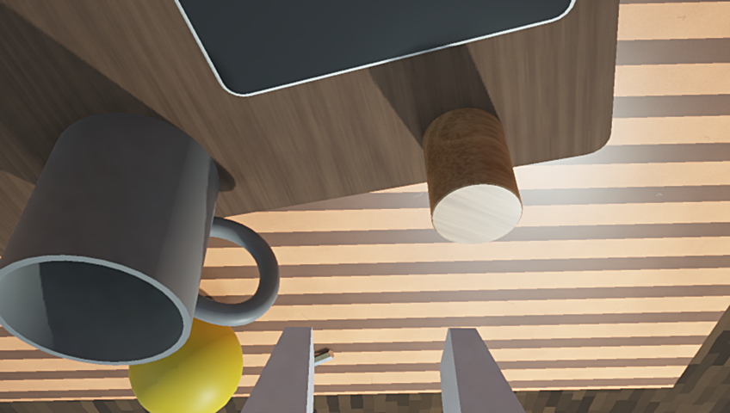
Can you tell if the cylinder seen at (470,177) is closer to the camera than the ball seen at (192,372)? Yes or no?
Yes.
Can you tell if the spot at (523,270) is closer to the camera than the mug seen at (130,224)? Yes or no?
No.
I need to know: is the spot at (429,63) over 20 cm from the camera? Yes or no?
Yes.
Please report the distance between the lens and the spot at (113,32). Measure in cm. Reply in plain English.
The estimated depth of the spot at (113,32) from the camera is 26 cm.
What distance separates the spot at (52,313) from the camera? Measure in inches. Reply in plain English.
Looking through the camera, the spot at (52,313) is about 11 in away.
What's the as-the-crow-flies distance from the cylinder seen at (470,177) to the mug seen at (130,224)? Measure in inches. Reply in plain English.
As the crow flies, the cylinder seen at (470,177) to the mug seen at (130,224) is 5 in.
